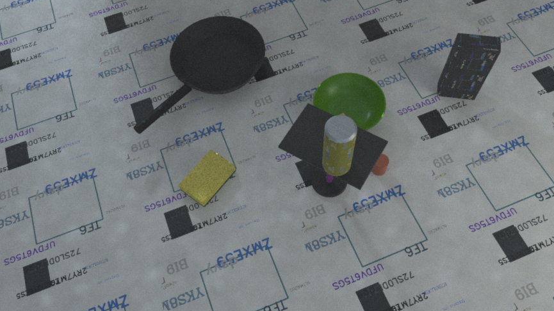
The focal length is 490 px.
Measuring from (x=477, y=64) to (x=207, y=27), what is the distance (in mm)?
671

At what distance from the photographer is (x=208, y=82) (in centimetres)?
122.0

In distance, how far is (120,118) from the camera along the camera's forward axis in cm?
119.0

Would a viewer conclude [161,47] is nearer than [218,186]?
No

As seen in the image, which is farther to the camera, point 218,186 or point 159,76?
point 159,76

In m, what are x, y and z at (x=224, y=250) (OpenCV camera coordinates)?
(-0.111, 0.200, 1.022)

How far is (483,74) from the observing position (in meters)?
1.07

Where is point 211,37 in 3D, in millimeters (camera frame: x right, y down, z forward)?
(-173, -313, 1288)

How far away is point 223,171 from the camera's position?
1079mm

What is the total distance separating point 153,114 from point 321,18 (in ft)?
1.72

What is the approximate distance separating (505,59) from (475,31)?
11.0 cm

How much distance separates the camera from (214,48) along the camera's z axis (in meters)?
1.27

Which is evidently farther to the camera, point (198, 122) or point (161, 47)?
point (161, 47)

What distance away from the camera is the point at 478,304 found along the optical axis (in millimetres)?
944

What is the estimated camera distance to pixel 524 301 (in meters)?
0.94

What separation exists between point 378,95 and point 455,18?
34.6cm

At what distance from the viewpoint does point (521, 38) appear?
4.055 ft
